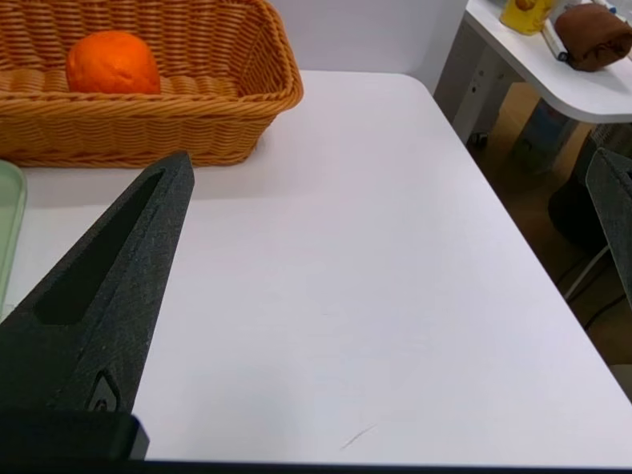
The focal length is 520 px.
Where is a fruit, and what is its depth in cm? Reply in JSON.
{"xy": [113, 62], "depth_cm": 39.7}
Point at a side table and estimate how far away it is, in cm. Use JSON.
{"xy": [596, 90], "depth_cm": 70.9}
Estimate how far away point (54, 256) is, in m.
0.354
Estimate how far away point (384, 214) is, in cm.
44.7
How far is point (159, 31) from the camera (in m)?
0.499
